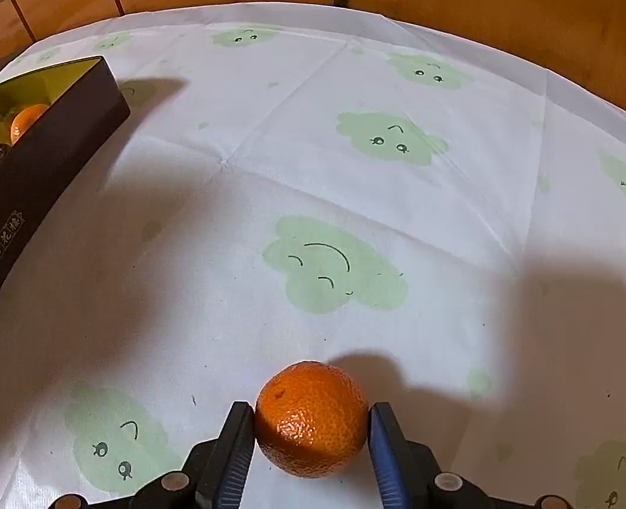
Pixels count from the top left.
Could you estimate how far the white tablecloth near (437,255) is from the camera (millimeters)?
168 millimeters
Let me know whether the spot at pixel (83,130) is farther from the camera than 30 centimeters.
no
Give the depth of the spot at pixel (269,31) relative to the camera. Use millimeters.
300 millimeters
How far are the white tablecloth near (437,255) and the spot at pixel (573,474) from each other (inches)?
4.8 inches
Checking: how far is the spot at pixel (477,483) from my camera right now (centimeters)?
11.2 centimeters
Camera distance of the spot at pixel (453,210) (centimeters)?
18.2 centimeters
